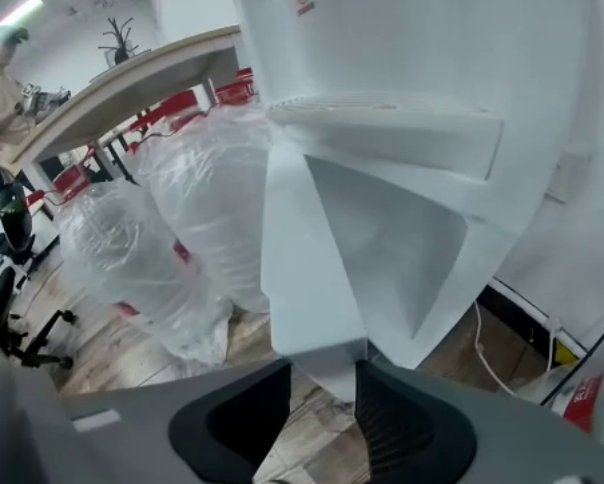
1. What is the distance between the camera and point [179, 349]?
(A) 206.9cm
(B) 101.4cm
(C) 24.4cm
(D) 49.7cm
D
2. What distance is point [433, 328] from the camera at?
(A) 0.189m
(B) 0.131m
A
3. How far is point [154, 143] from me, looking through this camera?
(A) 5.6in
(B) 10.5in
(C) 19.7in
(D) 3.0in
B
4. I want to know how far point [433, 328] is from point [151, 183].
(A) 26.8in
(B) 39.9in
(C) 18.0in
C
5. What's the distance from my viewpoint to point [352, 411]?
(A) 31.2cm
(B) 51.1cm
A
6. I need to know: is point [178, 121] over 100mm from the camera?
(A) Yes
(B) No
A
